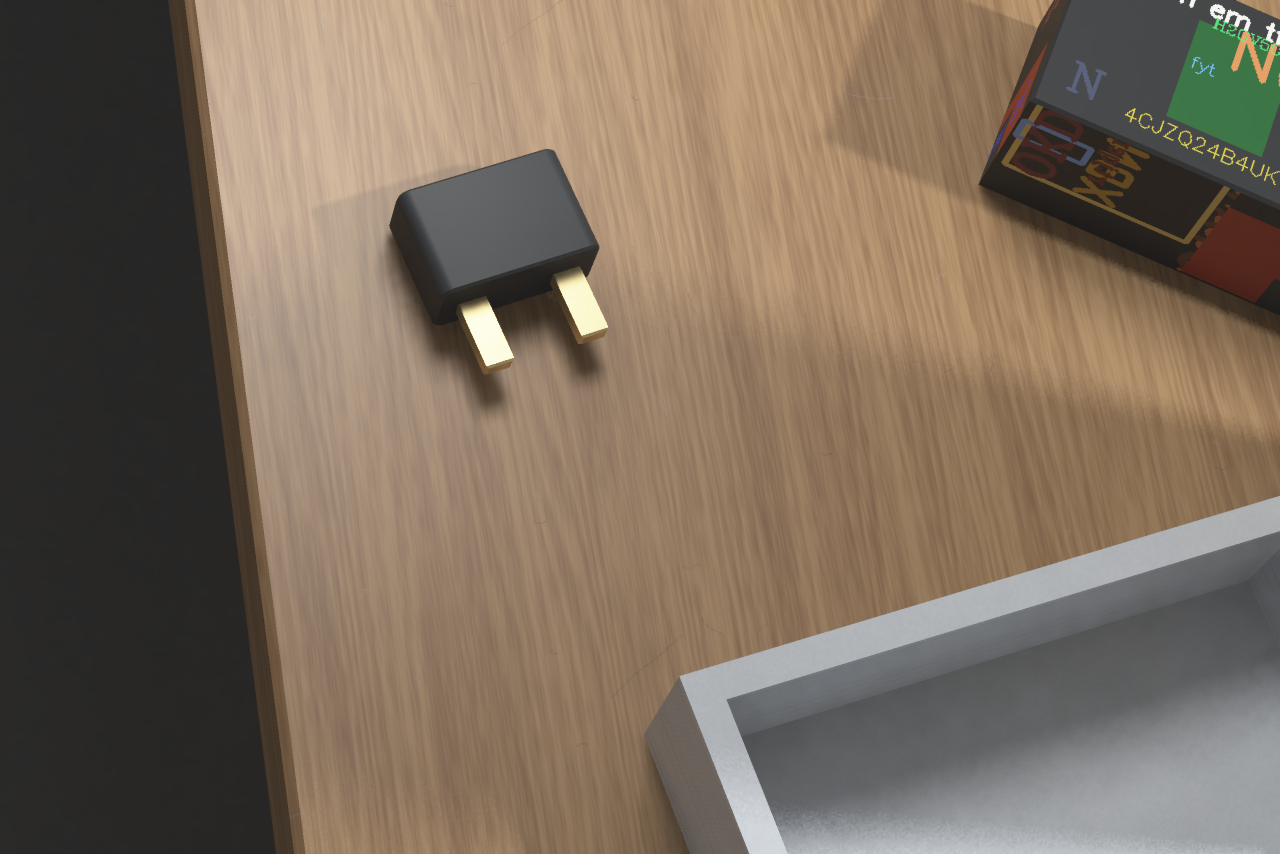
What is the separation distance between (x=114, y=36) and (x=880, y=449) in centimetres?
84.3

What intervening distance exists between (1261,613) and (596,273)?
16.1cm

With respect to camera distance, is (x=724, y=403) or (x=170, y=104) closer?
(x=724, y=403)

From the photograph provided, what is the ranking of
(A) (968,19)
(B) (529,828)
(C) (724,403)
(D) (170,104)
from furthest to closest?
1. (D) (170,104)
2. (A) (968,19)
3. (C) (724,403)
4. (B) (529,828)

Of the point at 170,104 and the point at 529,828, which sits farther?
the point at 170,104

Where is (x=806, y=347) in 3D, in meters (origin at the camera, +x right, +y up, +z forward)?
(0.036, 0.017, 0.728)

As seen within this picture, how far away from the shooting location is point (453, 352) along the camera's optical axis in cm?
71.1

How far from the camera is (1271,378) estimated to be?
74.9 cm

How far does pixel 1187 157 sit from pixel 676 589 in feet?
0.475

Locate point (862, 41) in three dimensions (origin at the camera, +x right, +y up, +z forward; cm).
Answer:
(5.1, 8.8, 76.4)

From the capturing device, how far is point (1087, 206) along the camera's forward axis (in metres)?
0.745

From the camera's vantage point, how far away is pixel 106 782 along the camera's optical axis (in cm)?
135.4

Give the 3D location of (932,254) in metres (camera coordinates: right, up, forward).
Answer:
(0.065, 0.038, 0.744)

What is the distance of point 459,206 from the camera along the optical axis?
0.706 metres

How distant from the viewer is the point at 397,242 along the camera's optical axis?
0.715 meters

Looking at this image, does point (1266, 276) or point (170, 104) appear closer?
point (1266, 276)

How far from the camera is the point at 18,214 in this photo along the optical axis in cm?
144.9

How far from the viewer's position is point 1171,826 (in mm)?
696

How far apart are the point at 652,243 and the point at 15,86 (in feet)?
2.625

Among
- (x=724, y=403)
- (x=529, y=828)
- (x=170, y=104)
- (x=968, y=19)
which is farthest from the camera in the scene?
(x=170, y=104)

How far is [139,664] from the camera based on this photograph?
1.377 m

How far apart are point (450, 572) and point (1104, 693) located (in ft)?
0.459
